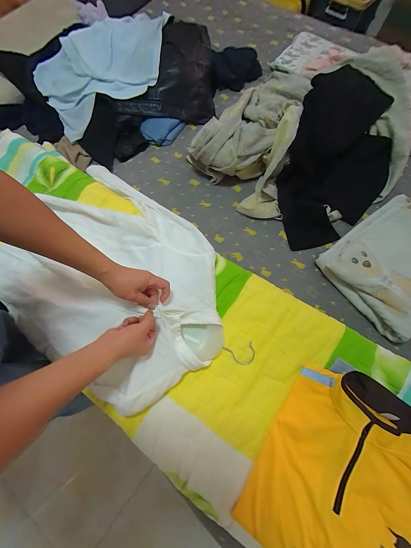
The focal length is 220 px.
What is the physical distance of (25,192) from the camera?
314 millimetres

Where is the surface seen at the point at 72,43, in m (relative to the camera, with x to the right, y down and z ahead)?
(-0.543, -0.936, 0.881)

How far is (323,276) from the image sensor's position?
2.174ft

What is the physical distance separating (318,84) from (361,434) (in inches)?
38.75

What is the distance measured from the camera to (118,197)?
668 millimetres

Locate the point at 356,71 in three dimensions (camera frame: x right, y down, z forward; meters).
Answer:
(0.519, -0.698, 0.744)

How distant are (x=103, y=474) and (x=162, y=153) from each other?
154.9cm

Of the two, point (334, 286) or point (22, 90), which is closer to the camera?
point (334, 286)

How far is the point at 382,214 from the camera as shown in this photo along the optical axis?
2.217 feet

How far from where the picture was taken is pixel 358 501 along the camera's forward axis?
39.9cm

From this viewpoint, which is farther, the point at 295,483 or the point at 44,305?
the point at 44,305

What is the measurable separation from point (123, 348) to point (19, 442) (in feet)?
0.548

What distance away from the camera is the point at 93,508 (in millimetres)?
1023

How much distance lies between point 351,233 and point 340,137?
1.113 ft

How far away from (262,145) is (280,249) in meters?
0.332

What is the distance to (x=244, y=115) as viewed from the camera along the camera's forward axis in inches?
28.79

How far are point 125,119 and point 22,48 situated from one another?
2.772ft

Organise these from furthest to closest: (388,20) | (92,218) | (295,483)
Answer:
(388,20), (92,218), (295,483)

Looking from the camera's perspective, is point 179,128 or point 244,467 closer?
point 244,467

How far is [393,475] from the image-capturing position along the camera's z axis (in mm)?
406

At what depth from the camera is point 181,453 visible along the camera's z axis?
44.4 cm

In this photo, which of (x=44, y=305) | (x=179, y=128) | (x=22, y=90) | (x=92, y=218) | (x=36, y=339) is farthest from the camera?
(x=22, y=90)

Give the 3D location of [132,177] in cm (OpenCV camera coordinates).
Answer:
(-27.8, -36.7, 82.1)
